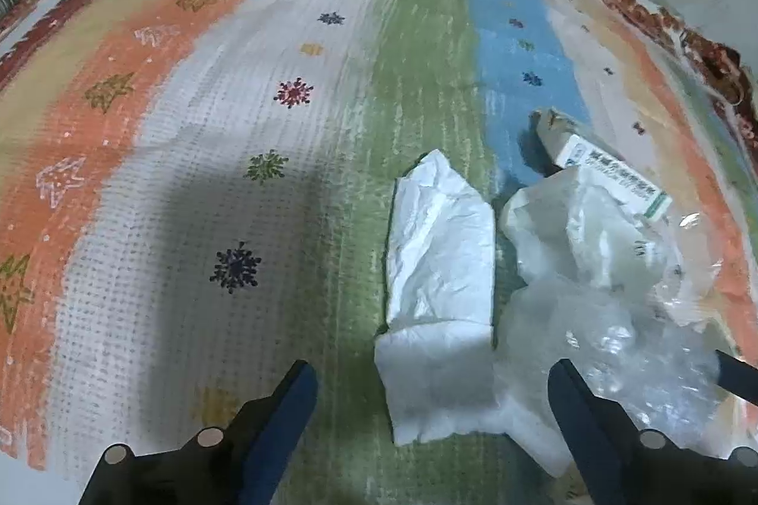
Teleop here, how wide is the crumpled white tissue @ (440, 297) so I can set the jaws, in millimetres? 47 millimetres.
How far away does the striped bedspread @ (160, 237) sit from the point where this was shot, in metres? 0.13 metres.
